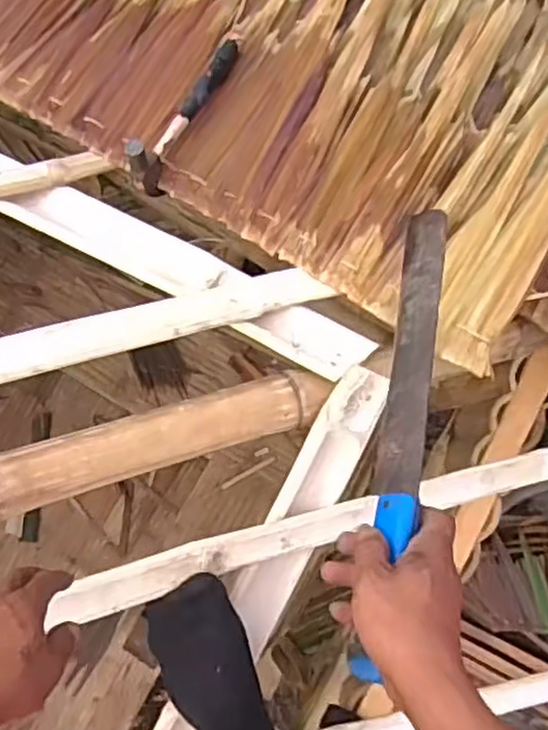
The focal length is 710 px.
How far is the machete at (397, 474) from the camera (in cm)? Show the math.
Edges: (433, 208), (370, 684)
True size parallel to the image plane ~ 35.7 cm
Size in the image = sqrt((433 - 370)**2 + (684 - 208)**2) = 480 px
Distance from the camera = focal length * true size / size in the image = 710 * 35.7 / 480 = 52.8 cm
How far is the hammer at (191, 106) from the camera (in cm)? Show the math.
Edges: (234, 35), (146, 195)
True size parallel to the image plane ~ 22.0 cm
Size in the image = sqrt((234 - 146)**2 + (195 - 35)**2) = 183 px
Distance from the camera = focal length * true size / size in the image = 710 * 22.0 / 183 = 85.4 cm
